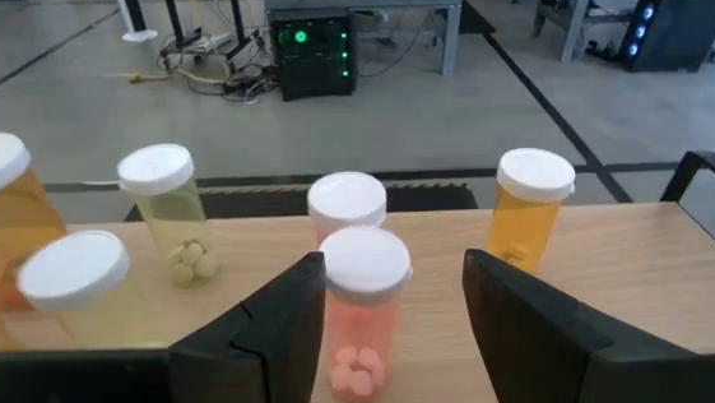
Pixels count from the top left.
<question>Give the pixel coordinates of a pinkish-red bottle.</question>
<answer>(362, 309)</answer>
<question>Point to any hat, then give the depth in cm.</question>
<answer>The camera can't see the hat from here.</answer>
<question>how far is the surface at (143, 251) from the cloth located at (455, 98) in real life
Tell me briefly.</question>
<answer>I don't see any cloth in this image.</answer>
